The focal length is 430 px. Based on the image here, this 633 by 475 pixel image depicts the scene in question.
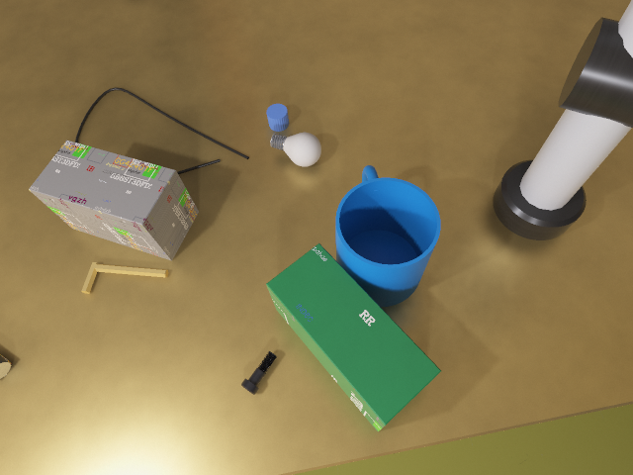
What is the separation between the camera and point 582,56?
0.310m

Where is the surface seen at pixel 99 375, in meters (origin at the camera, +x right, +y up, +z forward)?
(-0.199, -0.127, 0.398)

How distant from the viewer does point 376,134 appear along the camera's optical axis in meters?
0.514

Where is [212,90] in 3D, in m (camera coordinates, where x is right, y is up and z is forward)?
(-0.135, 0.190, 0.561)

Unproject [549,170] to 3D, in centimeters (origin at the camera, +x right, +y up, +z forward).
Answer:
(20.3, 5.8, 37.7)

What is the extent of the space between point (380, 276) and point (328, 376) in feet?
0.354

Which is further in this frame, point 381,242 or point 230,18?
point 230,18

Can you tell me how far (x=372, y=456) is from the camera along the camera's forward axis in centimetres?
35.7

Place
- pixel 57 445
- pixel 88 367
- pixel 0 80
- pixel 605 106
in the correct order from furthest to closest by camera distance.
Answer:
pixel 0 80
pixel 88 367
pixel 57 445
pixel 605 106

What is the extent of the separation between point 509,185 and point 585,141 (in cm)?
10.0

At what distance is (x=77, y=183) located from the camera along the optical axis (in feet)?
1.329

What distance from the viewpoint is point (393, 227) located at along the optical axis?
437 millimetres

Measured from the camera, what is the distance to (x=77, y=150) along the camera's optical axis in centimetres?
42.4

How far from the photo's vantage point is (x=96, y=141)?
1.740 feet

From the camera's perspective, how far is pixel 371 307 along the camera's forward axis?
0.344 metres

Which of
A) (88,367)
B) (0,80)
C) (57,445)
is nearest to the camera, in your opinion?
(57,445)

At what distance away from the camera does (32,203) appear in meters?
0.491

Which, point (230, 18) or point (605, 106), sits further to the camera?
point (230, 18)

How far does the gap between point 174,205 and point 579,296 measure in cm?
39.7

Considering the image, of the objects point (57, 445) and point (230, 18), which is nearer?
point (57, 445)

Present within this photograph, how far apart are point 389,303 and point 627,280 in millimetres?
231

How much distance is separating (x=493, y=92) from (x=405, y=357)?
0.375 m

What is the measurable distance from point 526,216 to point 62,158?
451 millimetres
